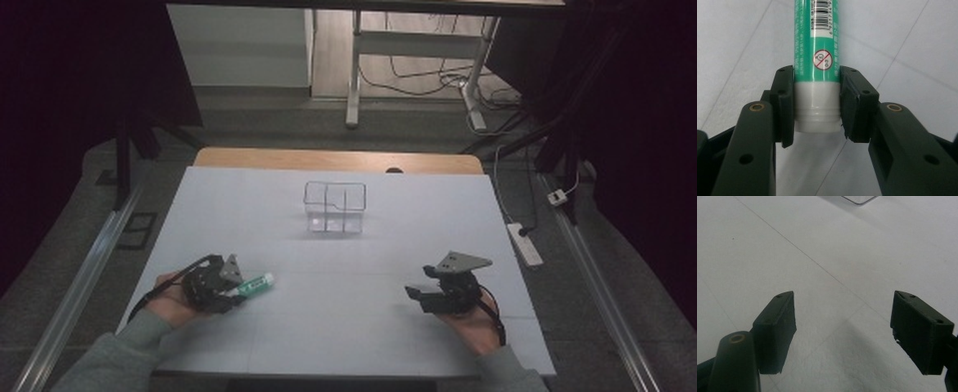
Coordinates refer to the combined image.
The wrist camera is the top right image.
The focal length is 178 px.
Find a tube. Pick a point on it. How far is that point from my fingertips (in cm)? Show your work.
Where the fingertips would meet: pixel (811, 90), depth ~ 10.8 cm
Tube: pixel (815, 61), depth ~ 8.1 cm
Ahead = object depth - fingertip depth = 8.1 - 10.8 = -2.7 cm
Right of the fingertips ~ 0.1 cm
Down from the fingertips ~ -1.2 cm
Total distance = sqrt(ahead**2 + right**2 + down**2) = sqrt((-2.7)**2 + 0.1**2 + (-1.2)**2) = 3.0 cm
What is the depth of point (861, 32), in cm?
11.5
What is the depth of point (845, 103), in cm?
8.1
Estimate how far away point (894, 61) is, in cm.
11.1
